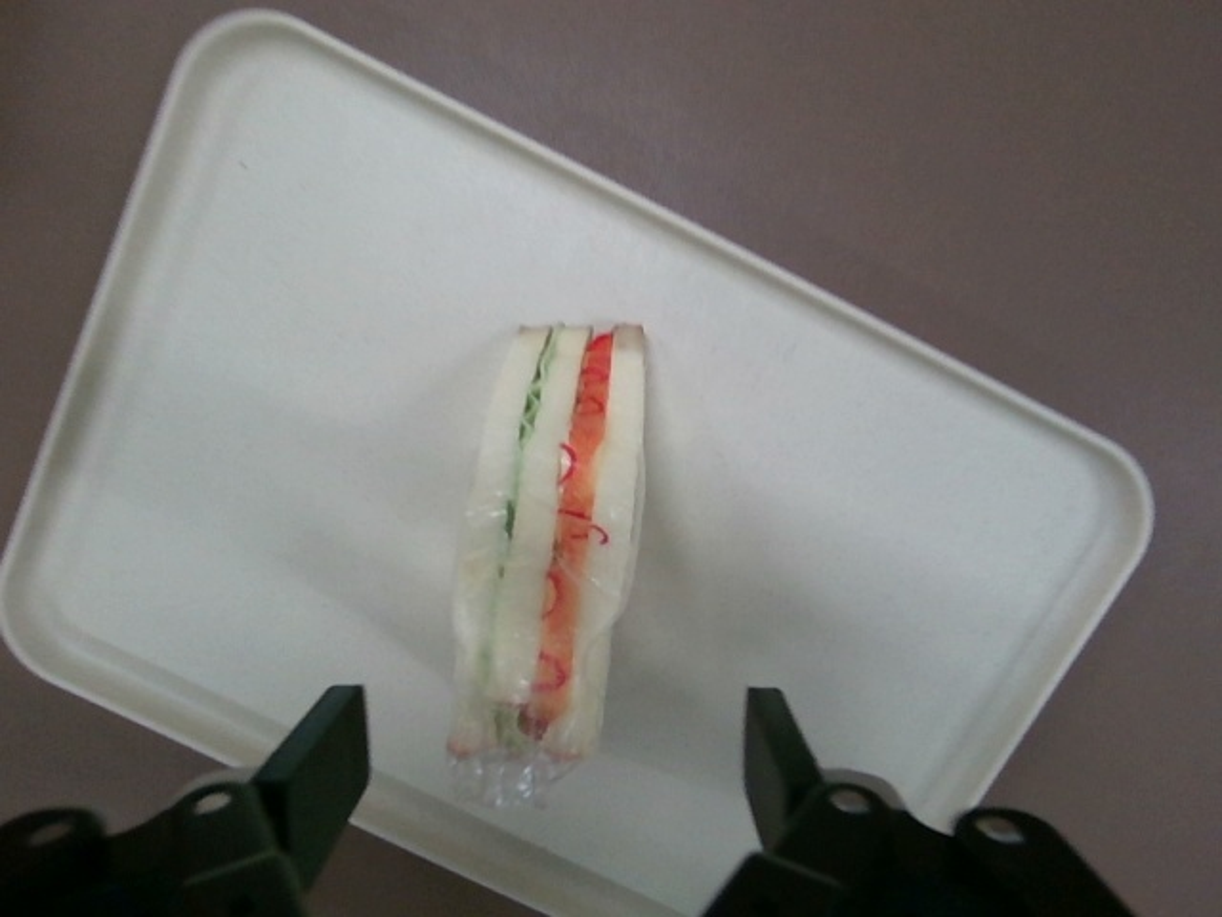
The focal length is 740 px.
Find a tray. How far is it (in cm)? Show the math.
Position in the image: (860, 533)
Edge pixels: (90, 308), (995, 774)
Size in pixels = √((995 − 90)² + (774 − 308)²) = 1018 px
True size ≈ 38.3 cm
Depth = focal length × true size ÷ size in pixels = 740 × 38.3 ÷ 1018 = 27.8 cm
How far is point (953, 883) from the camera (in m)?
0.097
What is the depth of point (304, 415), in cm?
27.8
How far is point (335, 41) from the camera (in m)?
0.252
